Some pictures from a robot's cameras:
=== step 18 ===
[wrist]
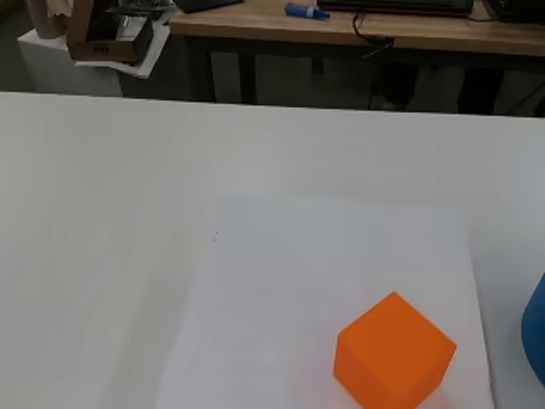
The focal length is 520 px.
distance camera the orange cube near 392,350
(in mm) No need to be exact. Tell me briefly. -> It's about 303 millimetres away.
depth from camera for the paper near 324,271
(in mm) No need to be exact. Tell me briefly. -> That's 407 millimetres.
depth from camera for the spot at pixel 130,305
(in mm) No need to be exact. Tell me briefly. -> Approximately 517 millimetres.
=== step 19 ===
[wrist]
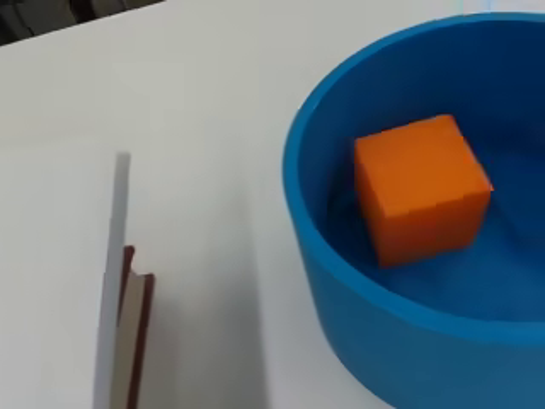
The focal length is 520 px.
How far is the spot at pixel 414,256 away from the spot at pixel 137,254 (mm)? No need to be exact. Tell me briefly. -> They're about 175 millimetres apart.
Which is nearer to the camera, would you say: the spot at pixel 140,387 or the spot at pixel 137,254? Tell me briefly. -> Looks like the spot at pixel 140,387.
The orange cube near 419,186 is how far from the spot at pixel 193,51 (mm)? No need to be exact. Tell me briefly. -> I get 282 millimetres.
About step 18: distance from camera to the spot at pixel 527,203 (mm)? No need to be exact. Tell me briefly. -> The spot at pixel 527,203 sits about 602 millimetres away.
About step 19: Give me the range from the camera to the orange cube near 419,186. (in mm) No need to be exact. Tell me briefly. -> It's about 250 millimetres away.
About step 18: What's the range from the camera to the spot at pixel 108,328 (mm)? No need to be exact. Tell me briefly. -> It's 500 millimetres away.
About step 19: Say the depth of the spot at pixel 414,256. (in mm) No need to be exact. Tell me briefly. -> Roughly 283 millimetres.
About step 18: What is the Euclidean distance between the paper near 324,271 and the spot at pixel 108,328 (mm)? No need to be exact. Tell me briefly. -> About 229 millimetres apart.
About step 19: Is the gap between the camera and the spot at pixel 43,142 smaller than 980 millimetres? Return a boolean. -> True
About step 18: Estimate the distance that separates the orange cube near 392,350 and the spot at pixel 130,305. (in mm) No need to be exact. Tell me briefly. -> They're about 302 millimetres apart.
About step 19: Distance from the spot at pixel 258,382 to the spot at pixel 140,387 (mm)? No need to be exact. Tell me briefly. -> About 64 millimetres.
